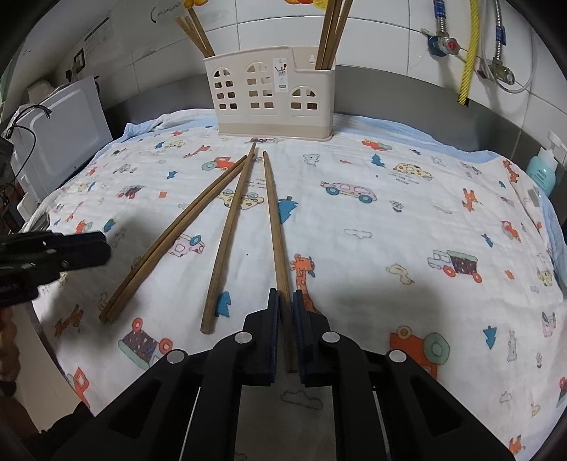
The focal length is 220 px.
Relative to the camera, the spot at pixel 259,156 sits at a depth of 26 centimeters.
The single chopstick at 230,230 is at a depth of 17 centimeters.
The cartoon-print cloth at 407,227 is at a depth of 17 centimeters.
The cartoon-print cloth at 407,227 lies at a distance from the spot at pixel 350,372 of about 15 centimeters.
The cream utensil holder at 274,95 lies at roughly 25 centimeters from the camera.
The estimated distance from the spot at pixel 259,156 to the single chopstick at 230,230 is 13 centimeters.
